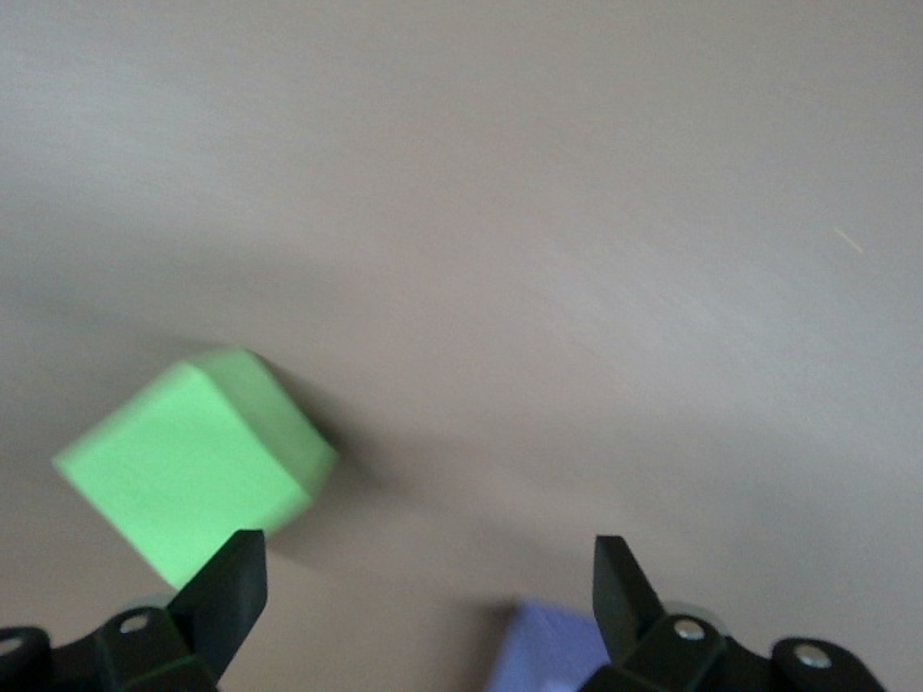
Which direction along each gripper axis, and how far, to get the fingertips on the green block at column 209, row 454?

You'd move 76 millimeters left, 26 millimeters up and 25 millimeters forward.

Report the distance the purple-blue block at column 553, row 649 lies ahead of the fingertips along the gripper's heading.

68 millimeters or so.

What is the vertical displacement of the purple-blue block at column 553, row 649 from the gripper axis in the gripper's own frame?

Just 72 millimeters down.

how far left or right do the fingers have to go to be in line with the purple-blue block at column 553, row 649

Around 48 millimeters right.

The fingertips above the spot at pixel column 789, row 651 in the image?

Yes.

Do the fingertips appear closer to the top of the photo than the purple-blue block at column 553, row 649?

Yes.

